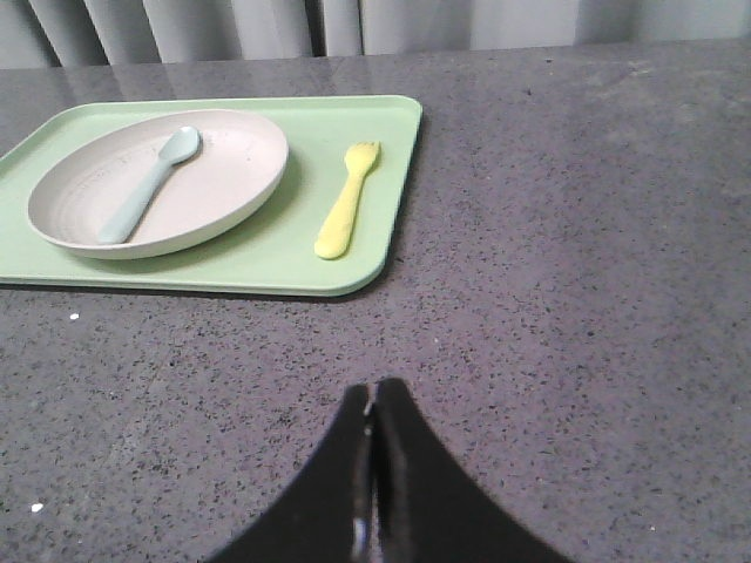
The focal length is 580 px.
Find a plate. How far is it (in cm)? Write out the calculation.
Position in the image: (212, 192)
Edge pixels: (33, 228), (287, 143)
Apparent size = √((287 − 33)² + (228 − 143)²) = 268 px
Physical size ≈ 19.2 cm
Depth = focal length × physical size ÷ apparent size = 580 × 19.2 ÷ 268 = 41.6 cm
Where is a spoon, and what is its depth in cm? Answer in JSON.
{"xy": [183, 143], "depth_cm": 50.9}
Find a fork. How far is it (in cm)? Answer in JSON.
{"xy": [335, 233], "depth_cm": 39.6}
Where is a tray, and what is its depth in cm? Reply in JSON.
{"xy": [262, 257], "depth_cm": 39.5}
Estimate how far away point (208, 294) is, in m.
0.38
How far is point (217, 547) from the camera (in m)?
0.25
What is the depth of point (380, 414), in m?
0.10
